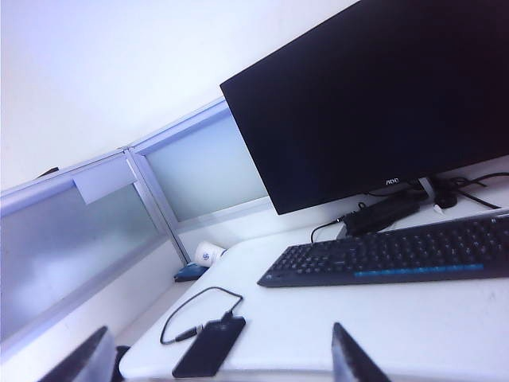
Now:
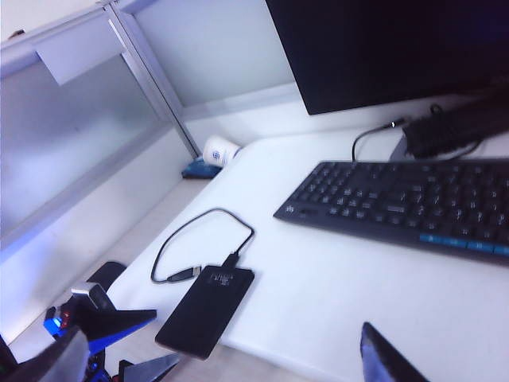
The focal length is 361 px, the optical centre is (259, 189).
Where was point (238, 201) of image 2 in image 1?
[227, 282]
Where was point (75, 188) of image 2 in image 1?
[87, 287]
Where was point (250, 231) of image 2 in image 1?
[239, 297]
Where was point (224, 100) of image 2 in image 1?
[213, 213]
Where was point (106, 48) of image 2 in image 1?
[123, 179]
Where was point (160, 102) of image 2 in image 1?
[159, 218]
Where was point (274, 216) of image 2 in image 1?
[258, 282]
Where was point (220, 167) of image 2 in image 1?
[208, 266]
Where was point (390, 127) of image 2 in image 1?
[336, 222]
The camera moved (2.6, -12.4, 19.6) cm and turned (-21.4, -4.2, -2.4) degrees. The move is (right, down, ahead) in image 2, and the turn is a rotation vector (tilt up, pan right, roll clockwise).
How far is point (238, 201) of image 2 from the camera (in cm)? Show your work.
Match in image 1: (227, 282)
Lens distortion: small
Corrected for the turn = (227, 282) rotated by (21.4, 4.2, 2.4) degrees = (253, 144)
Disparity in y = 144 - 201 = -57 px
Pixels from centre = 144 - 189 = -45 px
Depth = (focal length * move down - pixels from centre * move ahead) / disparity = (361 * (-12.4) - (-45) * 19.6) / (-57) = (-4476.4 - (-882)) / (-57) = -3594.4 / (-57) = 63.1 cm
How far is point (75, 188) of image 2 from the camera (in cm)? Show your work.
Match in image 1: (87, 287)
Lens distortion: small
Corrected for the turn = (87, 287) rotated by (21.4, 4.2, 2.4) degrees = (122, 142)
Disparity in x = 122 - 75 = 47 px
Pixels from centre = 122 - 259 = -137 px
Depth = (focal length * move right - pixels from centre * move ahead) / disparity = (361 * 2.6 - (-137) * 19.6) / 47 = (938.6 - (-2685.2)) / 47 = 3623.8 / 47 = 77.1 cm
